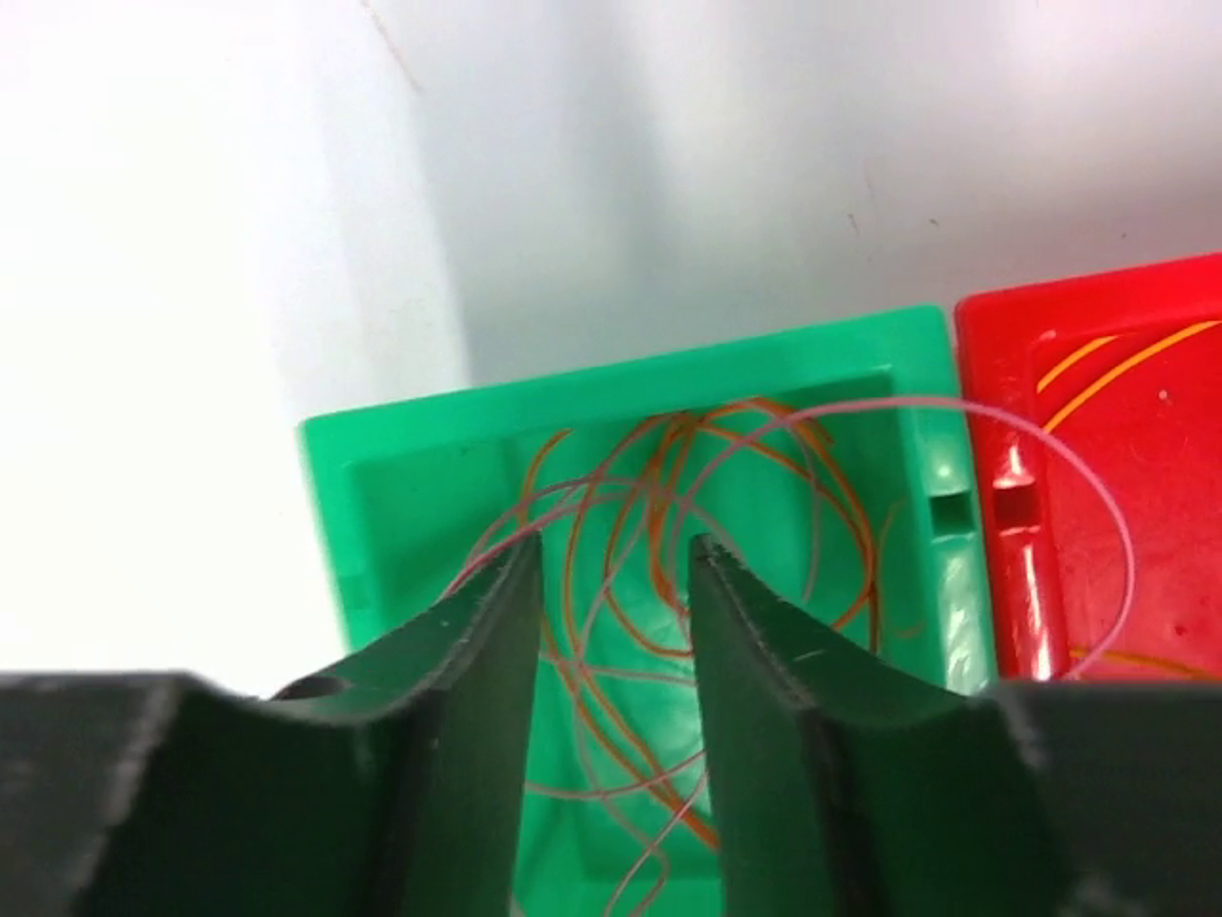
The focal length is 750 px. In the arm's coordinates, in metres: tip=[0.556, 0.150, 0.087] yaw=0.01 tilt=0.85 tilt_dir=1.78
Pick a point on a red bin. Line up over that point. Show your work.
Red bin: pixel (1089, 554)
Going straight down, the gripper lands at: (663, 510)
Offset right in the picture ~ 0.110 m
Offset up in the picture ~ -0.010 m
Picture right, in the arm's axes = (cos(yaw), sin(yaw)) = (cos(0.01), sin(0.01)) = (1.000, 0.010)
Picture up, in the arm's axes = (-sin(yaw), cos(yaw)) = (-0.010, 1.000)
Move = offset right * picture right + offset up * picture up = 0.110 * (1.000, 0.010) + (-0.010) * (-0.010, 1.000) = (0.110, -0.009) m
New position = tip + move = (0.556, 0.150) + (0.110, -0.009) = (0.666, 0.141) m
Distance to move = sqrt(0.110**2 + (-0.009)**2) = 0.110 m
Lined up before the move (within 0.02 m)? 0.110 >= 0.02, so no
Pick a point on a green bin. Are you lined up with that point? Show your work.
Green bin: pixel (631, 383)
Going straight down, the gripper lands at: (663, 510)
Offset right in the picture ~ 0.007 m (as if seen from straight overhead; perspective puts the point's pixel left of the landing spot)
Offset up in the picture ~ 0.032 m
Picture right, in the arm's axes = (cos(yaw), sin(yaw)) = (cos(0.01), sin(0.01)) = (1.000, 0.010)
Picture up, in the arm's axes = (-sin(yaw), cos(yaw)) = (-0.010, 1.000)
Move = offset right * picture right + offset up * picture up = 0.007 * (1.000, 0.010) + 0.032 * (-0.010, 1.000) = (0.007, 0.032) m
New position = tip + move = (0.556, 0.150) + (0.007, 0.032) = (0.563, 0.182) m
Distance to move = sqrt(0.007**2 + 0.032**2) = 0.033 m
Lined up (within 0.02 m)? 0.033 >= 0.02, so no
